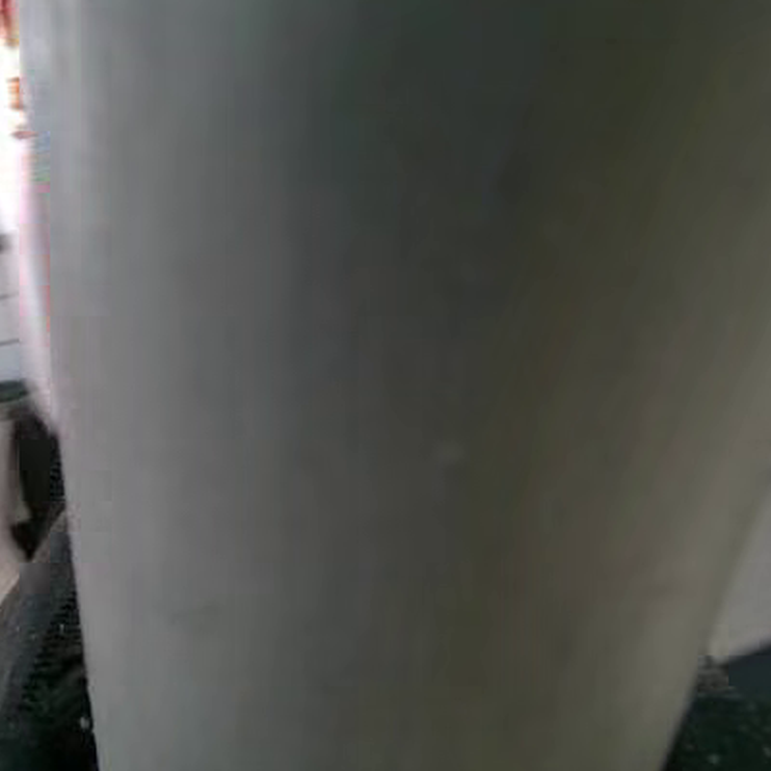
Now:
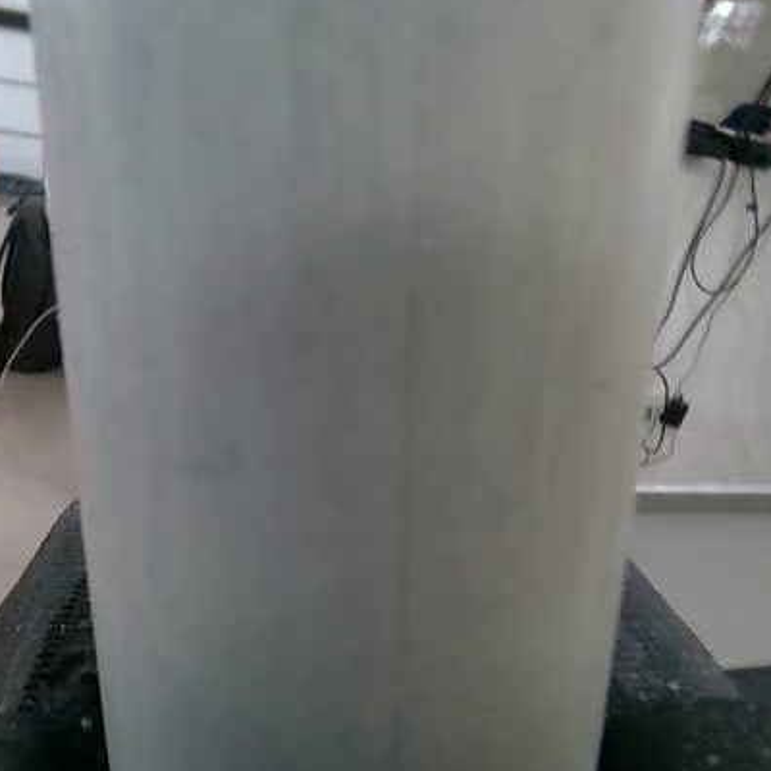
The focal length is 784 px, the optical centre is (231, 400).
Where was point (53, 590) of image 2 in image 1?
on the gripper
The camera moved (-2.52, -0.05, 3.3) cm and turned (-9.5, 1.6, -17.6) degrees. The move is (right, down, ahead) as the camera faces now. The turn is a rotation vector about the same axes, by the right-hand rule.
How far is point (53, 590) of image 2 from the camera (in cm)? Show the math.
Match in image 1: it moves with the camera, so can't triangulate
Depth by eye ≈ 6.9 cm
